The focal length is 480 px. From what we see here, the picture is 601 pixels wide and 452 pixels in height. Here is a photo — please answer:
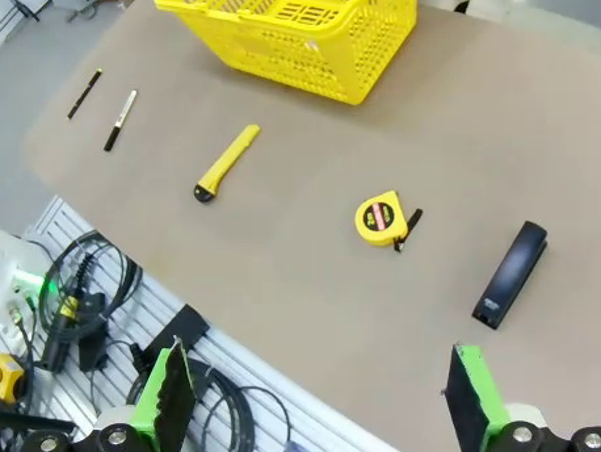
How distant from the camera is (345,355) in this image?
0.552 m

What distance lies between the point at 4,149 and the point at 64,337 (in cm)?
241.7

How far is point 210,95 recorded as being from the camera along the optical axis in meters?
0.854

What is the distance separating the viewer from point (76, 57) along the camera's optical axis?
2.610 metres

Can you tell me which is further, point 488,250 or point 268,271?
point 268,271

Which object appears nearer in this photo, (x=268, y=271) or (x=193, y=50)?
(x=268, y=271)

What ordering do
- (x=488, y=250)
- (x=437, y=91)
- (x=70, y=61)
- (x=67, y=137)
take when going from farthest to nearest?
(x=70, y=61), (x=67, y=137), (x=437, y=91), (x=488, y=250)

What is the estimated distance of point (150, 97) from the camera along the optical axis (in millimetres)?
941

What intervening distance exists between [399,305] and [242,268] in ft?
0.784

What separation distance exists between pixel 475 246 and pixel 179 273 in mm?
438

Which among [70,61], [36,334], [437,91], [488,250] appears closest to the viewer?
[488,250]

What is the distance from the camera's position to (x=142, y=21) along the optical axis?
3.536 feet

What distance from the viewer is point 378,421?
0.500m

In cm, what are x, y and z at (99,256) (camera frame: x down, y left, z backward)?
(5.8, 37.0, -82.7)

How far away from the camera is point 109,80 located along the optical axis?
3.345ft

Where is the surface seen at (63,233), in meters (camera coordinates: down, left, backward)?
(0.017, 0.485, -0.901)

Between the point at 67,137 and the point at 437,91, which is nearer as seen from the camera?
the point at 437,91

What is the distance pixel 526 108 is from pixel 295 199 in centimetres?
34.2

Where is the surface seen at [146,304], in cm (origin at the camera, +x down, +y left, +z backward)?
(12.8, 25.1, -74.8)

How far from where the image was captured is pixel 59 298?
0.812m

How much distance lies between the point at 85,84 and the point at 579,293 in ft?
3.526

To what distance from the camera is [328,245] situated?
62.5cm

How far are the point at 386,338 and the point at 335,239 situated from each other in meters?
0.151
